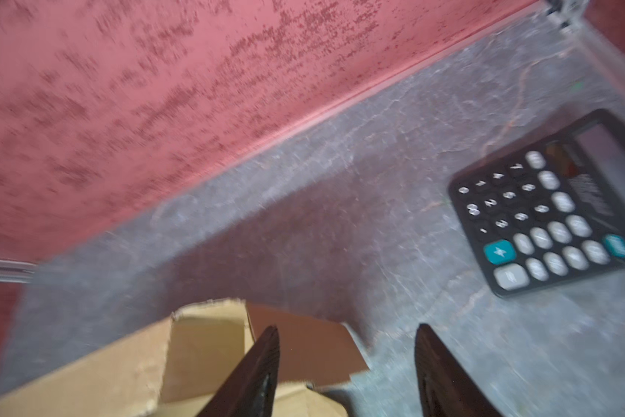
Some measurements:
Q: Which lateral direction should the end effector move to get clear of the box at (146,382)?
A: right
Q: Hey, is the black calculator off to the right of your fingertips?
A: Yes
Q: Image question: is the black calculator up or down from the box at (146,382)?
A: up
